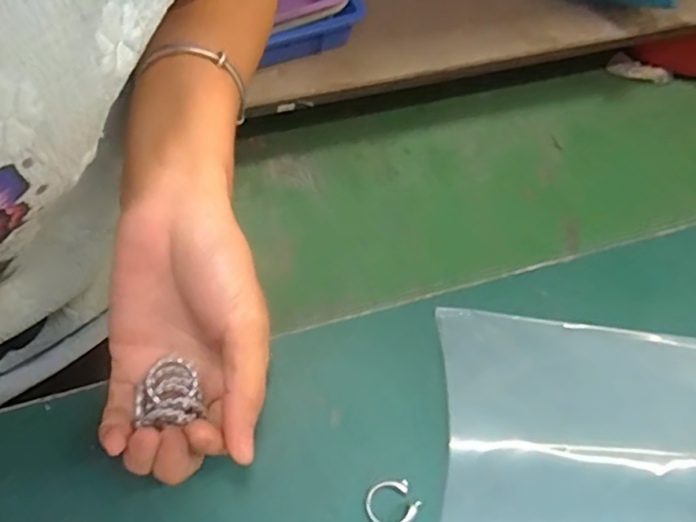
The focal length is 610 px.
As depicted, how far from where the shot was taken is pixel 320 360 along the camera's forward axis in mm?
303

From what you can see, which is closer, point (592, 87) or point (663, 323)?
point (663, 323)

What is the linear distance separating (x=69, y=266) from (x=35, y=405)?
0.089m

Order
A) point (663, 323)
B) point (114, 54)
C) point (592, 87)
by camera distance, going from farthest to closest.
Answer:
1. point (592, 87)
2. point (663, 323)
3. point (114, 54)

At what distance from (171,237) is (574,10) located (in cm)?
114.0

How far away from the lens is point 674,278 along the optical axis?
1.186 ft

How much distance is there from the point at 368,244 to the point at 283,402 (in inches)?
32.34

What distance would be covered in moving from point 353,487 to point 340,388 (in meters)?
0.046

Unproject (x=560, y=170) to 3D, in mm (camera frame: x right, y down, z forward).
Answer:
(402, -176, 1288)

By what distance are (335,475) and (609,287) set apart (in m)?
0.180

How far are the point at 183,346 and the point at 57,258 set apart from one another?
0.109m

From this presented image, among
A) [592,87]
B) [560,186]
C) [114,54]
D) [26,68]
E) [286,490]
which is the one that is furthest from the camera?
[592,87]

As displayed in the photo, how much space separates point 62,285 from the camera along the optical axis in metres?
0.323

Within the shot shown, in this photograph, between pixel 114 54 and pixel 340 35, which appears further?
pixel 340 35

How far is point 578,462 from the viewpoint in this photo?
30.2 centimetres

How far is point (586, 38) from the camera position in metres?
1.168

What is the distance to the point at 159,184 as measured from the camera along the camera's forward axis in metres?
0.256

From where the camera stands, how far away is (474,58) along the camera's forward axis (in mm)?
1216

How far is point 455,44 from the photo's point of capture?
1227 millimetres

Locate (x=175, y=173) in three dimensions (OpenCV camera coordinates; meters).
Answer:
(-0.076, -0.038, 0.259)

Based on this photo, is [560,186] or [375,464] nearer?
[375,464]

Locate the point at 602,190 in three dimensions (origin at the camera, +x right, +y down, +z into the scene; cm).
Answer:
(48.0, -13.5, 128.8)

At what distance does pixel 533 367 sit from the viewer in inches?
12.09
